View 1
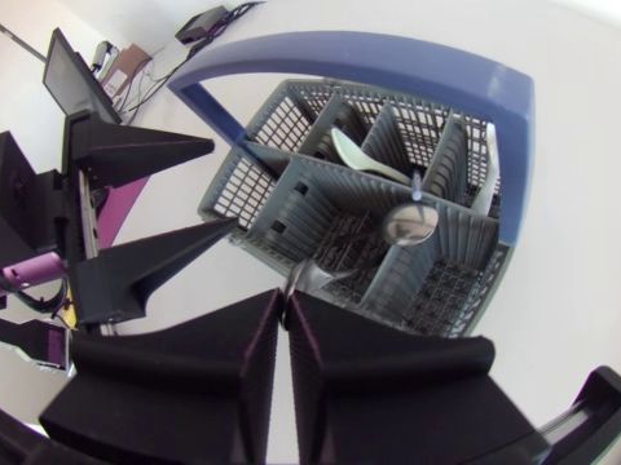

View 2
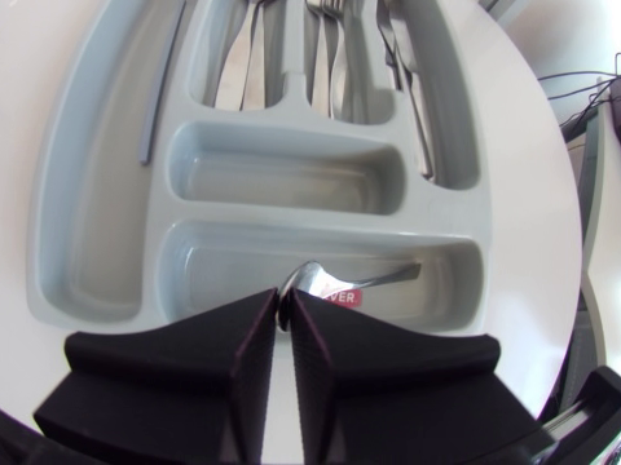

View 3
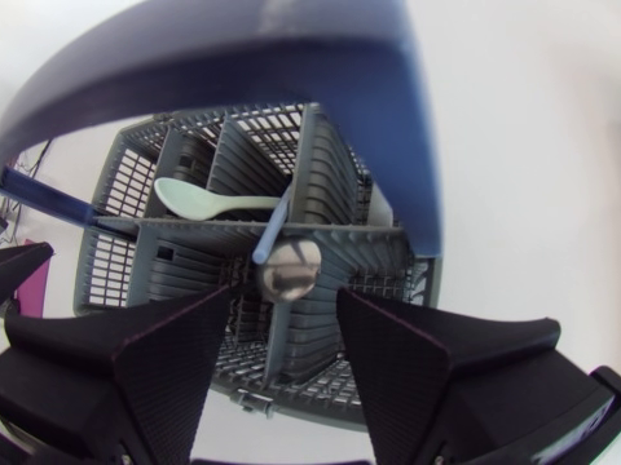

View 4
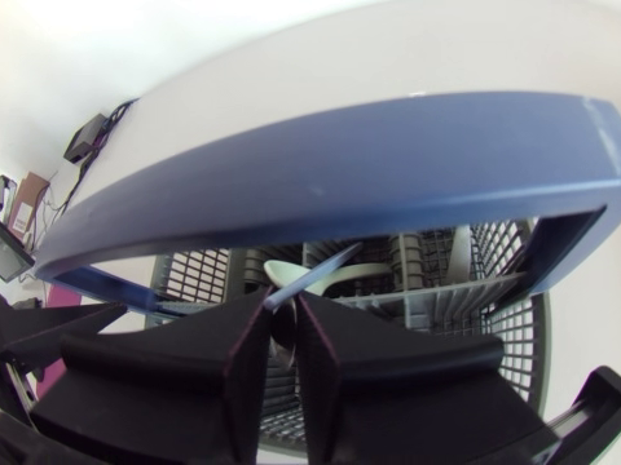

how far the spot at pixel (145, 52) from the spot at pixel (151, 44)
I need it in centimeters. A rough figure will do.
3 centimeters
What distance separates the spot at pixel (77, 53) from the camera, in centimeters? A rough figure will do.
50 centimeters
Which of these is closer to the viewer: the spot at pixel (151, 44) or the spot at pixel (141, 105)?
the spot at pixel (151, 44)
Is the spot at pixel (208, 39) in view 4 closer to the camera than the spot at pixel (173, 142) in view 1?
no
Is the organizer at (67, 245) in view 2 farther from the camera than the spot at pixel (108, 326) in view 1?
yes
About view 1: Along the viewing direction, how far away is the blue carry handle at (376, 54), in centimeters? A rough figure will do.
7 centimeters
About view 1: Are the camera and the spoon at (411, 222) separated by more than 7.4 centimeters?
yes
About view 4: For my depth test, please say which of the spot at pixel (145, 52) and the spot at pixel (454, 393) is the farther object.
the spot at pixel (145, 52)
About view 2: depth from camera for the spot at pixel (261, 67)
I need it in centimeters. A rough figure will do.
19 centimeters
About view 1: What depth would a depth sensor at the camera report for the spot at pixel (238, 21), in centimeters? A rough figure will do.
71 centimeters
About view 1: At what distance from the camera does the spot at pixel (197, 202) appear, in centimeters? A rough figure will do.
44 centimeters
